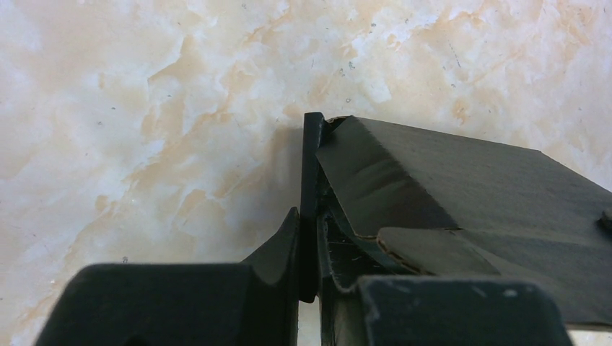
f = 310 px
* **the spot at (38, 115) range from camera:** 13 centimetres
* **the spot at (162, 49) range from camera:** 14 centimetres
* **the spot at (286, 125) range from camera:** 16 centimetres
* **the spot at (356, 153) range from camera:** 12 centimetres
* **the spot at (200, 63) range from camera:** 14 centimetres
